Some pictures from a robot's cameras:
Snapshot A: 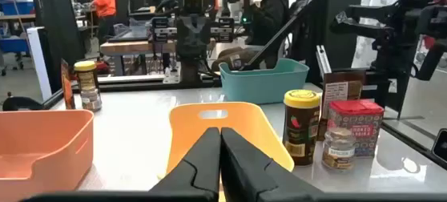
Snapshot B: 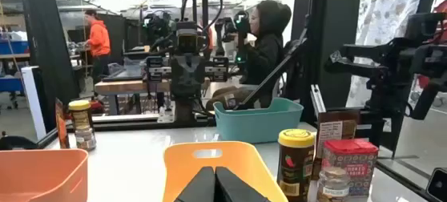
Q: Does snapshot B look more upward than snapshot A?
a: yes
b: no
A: a
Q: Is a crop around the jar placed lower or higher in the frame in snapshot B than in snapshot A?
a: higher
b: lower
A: b
